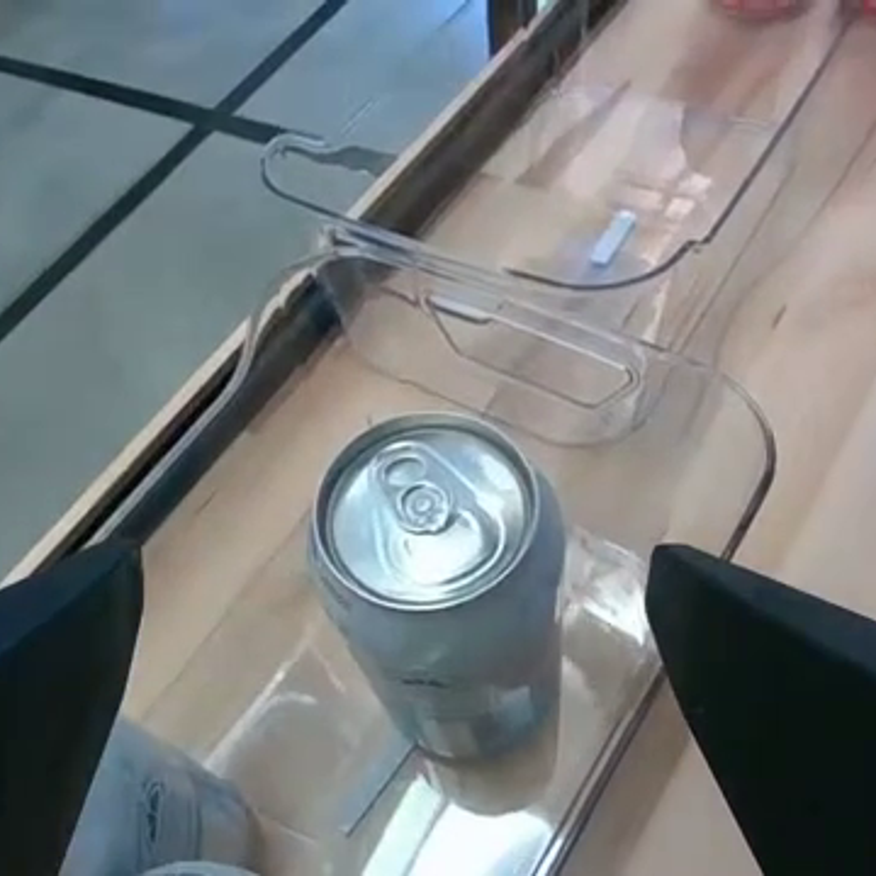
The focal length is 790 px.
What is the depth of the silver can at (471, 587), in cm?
19.8
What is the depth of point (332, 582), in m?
0.190
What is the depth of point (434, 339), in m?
0.384
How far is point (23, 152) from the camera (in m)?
2.221
